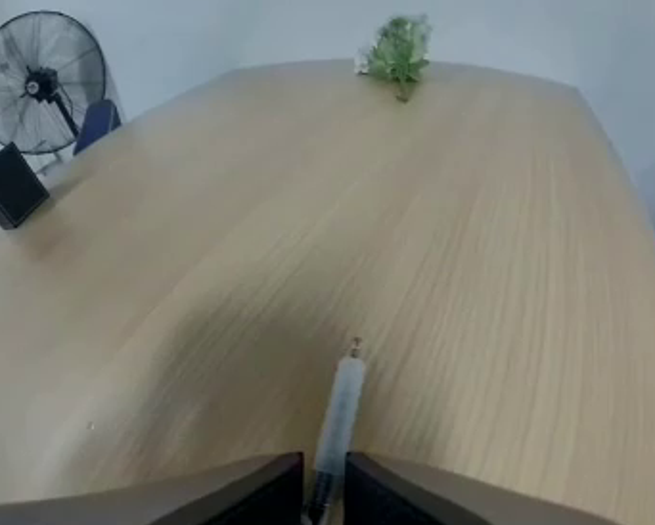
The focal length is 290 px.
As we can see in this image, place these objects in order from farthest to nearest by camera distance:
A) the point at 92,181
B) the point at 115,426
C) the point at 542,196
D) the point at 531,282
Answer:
the point at 92,181, the point at 542,196, the point at 531,282, the point at 115,426

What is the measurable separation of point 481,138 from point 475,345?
292 millimetres

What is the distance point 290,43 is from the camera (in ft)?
2.626

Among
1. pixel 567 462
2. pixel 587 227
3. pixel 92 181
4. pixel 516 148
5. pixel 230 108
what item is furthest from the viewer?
pixel 230 108

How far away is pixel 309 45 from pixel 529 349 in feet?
3.149

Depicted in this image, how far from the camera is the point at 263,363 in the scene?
0.534 ft

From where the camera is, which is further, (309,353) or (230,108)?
(230,108)

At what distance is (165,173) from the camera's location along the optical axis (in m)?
0.385

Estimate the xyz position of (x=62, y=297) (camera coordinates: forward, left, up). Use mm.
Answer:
(239, 280, -27)

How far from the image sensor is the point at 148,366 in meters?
0.168

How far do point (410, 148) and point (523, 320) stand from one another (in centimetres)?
23.7

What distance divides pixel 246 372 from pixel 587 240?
11.35 inches

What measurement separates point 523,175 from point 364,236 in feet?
0.643

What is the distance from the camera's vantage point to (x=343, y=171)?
1.007ft

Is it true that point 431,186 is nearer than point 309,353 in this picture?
No

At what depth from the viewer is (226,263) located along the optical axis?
23.4 cm

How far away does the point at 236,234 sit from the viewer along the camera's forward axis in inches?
10.16

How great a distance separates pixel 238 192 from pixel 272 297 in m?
0.159

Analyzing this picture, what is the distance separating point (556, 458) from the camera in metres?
0.103

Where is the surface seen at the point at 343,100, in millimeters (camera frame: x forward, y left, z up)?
(483, -29, 282)

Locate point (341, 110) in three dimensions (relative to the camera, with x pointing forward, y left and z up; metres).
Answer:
(0.445, -0.023, 0.243)

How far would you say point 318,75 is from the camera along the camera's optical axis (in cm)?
65.4

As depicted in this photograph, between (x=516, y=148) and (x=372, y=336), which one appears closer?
(x=372, y=336)
